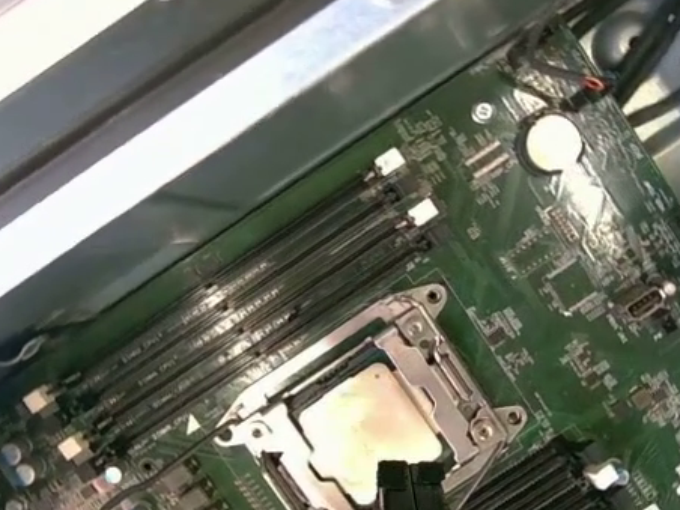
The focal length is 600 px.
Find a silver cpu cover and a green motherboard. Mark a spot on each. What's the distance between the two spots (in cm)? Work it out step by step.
Silver cpu cover: pixel (379, 390), depth ≈ 21.6 cm
Green motherboard: pixel (573, 273), depth ≈ 22.3 cm
Offset across the image ≈ 8.4 cm
Depth offset = 22.3 − 21.6 = 0.7 cm
Distance = √(offset across the image² + depth offset²) = √(8.4² + 0.7²) = 8.4 cm
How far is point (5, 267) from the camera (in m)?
0.071
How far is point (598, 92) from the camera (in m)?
0.203
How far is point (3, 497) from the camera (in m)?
0.224
